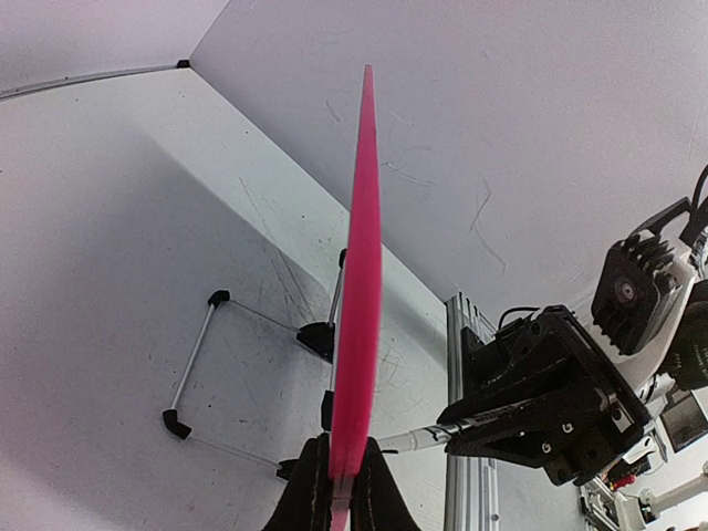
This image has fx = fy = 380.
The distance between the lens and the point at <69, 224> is 0.28 metres.
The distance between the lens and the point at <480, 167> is 0.64 metres.
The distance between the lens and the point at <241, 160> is 0.55 metres.
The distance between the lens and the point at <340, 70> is 0.62 metres.
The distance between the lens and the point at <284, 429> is 0.32 metres.
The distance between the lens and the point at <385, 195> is 0.71 metres.
